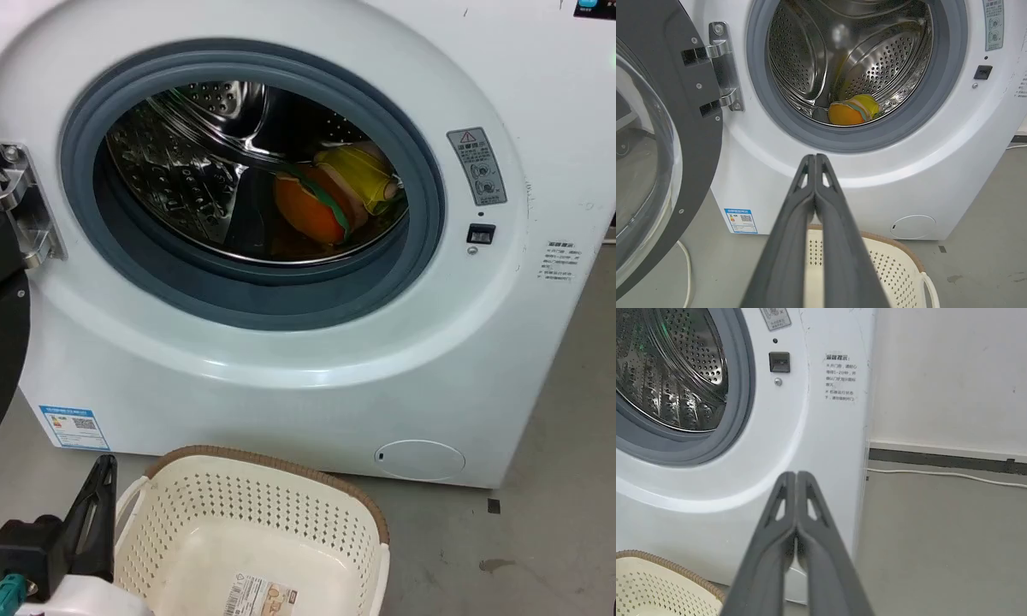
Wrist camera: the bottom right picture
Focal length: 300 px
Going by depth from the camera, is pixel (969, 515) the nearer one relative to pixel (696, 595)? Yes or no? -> No
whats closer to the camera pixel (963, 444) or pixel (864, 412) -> Pixel (864, 412)
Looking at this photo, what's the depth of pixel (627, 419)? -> 48.1 centimeters
